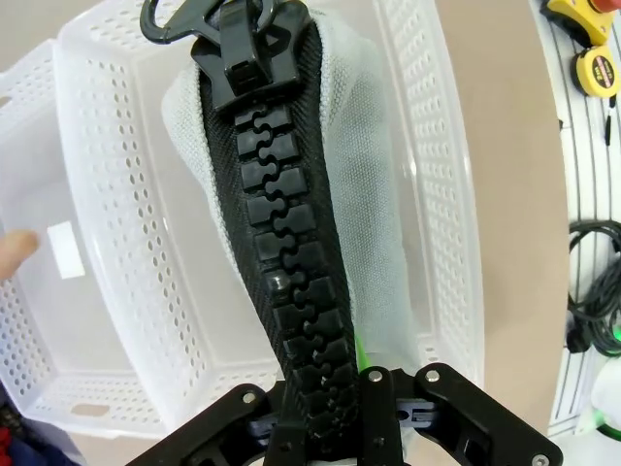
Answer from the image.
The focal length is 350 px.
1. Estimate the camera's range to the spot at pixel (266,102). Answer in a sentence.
The depth is 0.073 metres.
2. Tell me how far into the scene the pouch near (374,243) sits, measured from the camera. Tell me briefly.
Close to 0.126 metres.
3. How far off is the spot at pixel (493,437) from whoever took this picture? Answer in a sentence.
I'd say 0.072 metres.
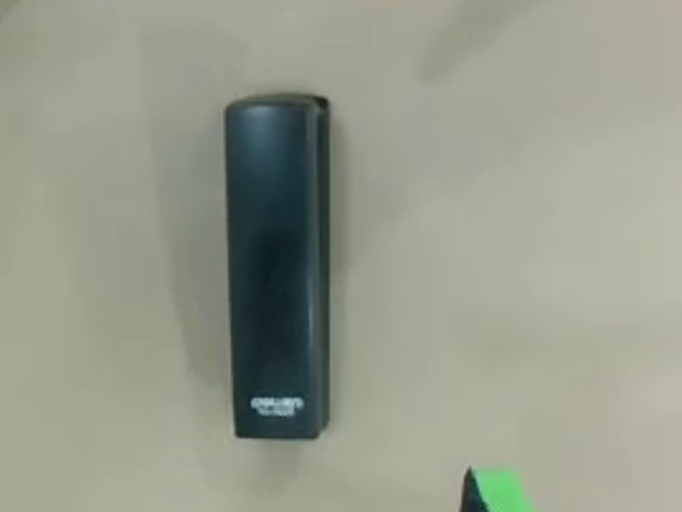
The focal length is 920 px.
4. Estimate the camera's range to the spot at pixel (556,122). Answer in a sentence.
The depth is 0.329 metres.
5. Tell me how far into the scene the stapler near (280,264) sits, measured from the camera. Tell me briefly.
Close to 0.287 metres.
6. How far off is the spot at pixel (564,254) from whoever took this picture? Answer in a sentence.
I'd say 0.330 metres.
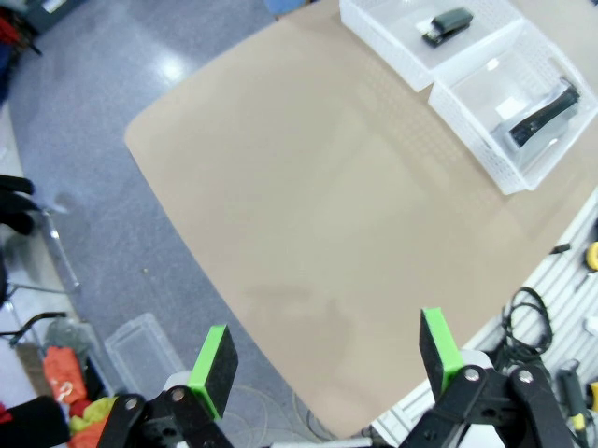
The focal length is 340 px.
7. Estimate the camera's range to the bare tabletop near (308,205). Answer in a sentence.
The depth is 0.472 metres.
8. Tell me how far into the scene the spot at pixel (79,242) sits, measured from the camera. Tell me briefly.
Close to 1.440 metres.
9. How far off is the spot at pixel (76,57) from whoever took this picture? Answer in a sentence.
I'd say 1.632 metres.
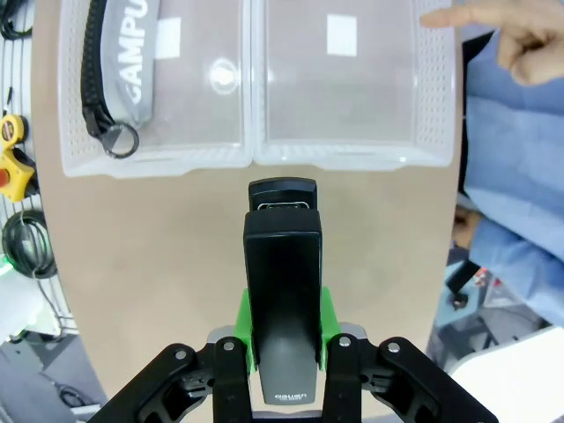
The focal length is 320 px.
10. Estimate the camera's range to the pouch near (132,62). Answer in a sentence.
The depth is 0.297 metres.
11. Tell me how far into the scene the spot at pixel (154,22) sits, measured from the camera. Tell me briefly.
Close to 0.310 metres.
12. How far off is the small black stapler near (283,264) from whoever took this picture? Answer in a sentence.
I'd say 0.106 metres.
